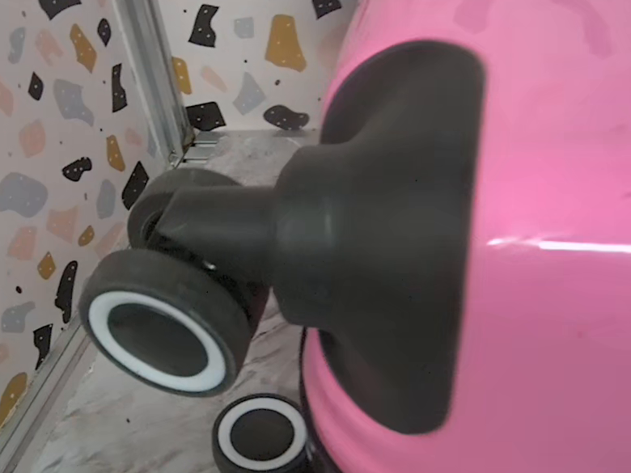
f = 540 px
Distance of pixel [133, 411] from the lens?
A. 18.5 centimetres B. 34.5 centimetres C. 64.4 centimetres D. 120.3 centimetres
B

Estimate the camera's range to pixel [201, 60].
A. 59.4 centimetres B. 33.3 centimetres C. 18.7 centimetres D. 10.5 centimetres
A

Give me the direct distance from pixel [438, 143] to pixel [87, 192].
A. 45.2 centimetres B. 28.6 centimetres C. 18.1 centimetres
A

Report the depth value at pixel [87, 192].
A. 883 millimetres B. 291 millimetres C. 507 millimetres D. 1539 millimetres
C

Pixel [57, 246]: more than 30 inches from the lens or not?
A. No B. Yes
A

